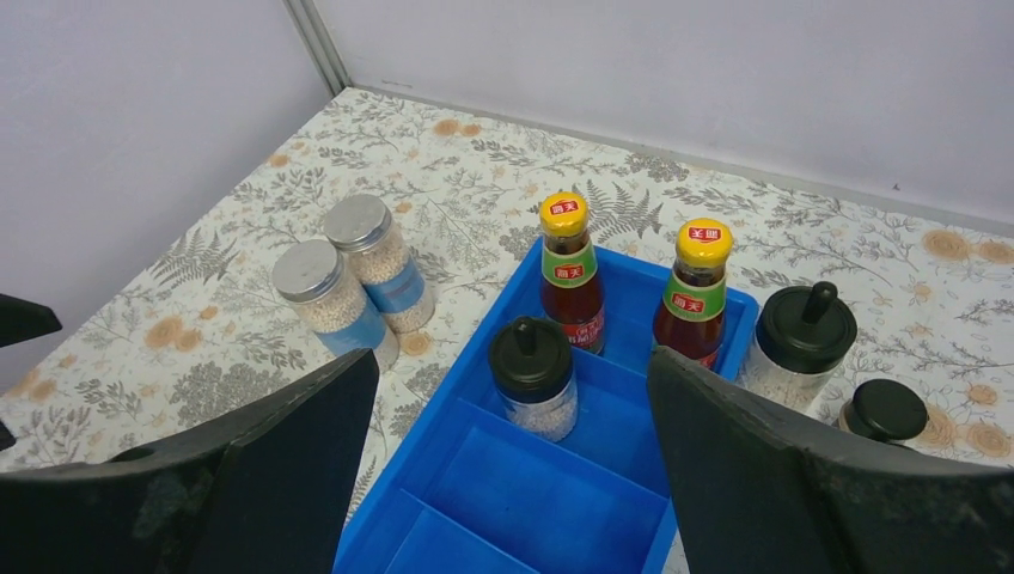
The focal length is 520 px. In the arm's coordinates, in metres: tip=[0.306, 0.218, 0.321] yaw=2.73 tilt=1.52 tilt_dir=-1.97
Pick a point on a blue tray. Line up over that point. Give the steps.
Blue tray: at (490, 501)
Where the gripper would land: (583, 558)
Offset right in the image ~ -0.073 m
Offset up in the image ~ 0.045 m
Image right, in the arm's axes = (cos(yaw), sin(yaw)) = (cos(2.73), sin(2.73)) = (-0.916, 0.400)
Image up, in the arm's axes = (-sin(yaw), cos(yaw)) = (-0.400, -0.916)
Move = offset right * image right + offset up * image up = -0.073 * (-0.916, 0.400) + 0.045 * (-0.400, -0.916) = (0.049, -0.070) m
Target = tip + move = (0.306, 0.218) + (0.049, -0.070) = (0.355, 0.148) m
Distance to move = sqrt(0.049**2 + (-0.070)**2) = 0.085 m
Lined up before moving (within 0.02 m)? 0.085 >= 0.02, so no
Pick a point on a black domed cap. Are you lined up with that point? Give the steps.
Black domed cap: at (885, 411)
Where the gripper would land: (583, 558)
Offset right in the image ~ 0.204 m
Offset up in the image ~ 0.060 m
Image right, in the arm's axes = (cos(yaw), sin(yaw)) = (cos(2.73), sin(2.73)) = (-0.916, 0.400)
Image up, in the arm's axes = (-sin(yaw), cos(yaw)) = (-0.400, -0.916)
Move = offset right * image right + offset up * image up = 0.204 * (-0.916, 0.400) + 0.060 * (-0.400, -0.916) = (-0.211, 0.027) m
Target = tip + move = (0.306, 0.218) + (-0.211, 0.027) = (0.095, 0.245) m
Distance to move = sqrt((-0.211)**2 + 0.027**2) = 0.213 m
Lined up (within 0.02 m)? 0.213 >= 0.02, so no
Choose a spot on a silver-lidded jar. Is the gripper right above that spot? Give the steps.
Silver-lidded jar: at (315, 281)
Where the gripper would land: (583, 558)
Offset right in the image ~ -0.186 m
Offset up in the image ~ 0.178 m
Image right, in the arm's axes = (cos(yaw), sin(yaw)) = (cos(2.73), sin(2.73)) = (-0.916, 0.400)
Image up, in the arm's axes = (-sin(yaw), cos(yaw)) = (-0.400, -0.916)
Move = offset right * image right + offset up * image up = -0.186 * (-0.916, 0.400) + 0.178 * (-0.400, -0.916) = (0.099, -0.237) m
Target = tip + move = (0.306, 0.218) + (0.099, -0.237) = (0.405, -0.019) m
Distance to move = sqrt(0.099**2 + (-0.237)**2) = 0.257 m
Lined up (within 0.02 m)? 0.257 >= 0.02, so no
